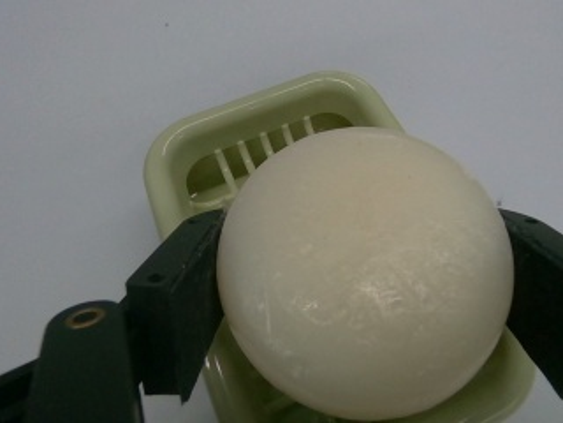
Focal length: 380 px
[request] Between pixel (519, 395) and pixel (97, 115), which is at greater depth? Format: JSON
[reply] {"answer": "pixel (97, 115)"}
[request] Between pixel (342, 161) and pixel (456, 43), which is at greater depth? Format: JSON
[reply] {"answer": "pixel (456, 43)"}
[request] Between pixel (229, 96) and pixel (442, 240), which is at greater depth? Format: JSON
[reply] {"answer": "pixel (229, 96)"}
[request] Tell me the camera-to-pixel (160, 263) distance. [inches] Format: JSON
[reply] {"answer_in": 2.9}
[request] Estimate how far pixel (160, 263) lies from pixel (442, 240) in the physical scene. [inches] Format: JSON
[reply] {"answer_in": 2.1}
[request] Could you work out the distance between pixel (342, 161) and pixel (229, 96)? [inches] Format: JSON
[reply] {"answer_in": 4.4}
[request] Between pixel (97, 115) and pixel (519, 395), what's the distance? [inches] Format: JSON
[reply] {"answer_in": 7.5}
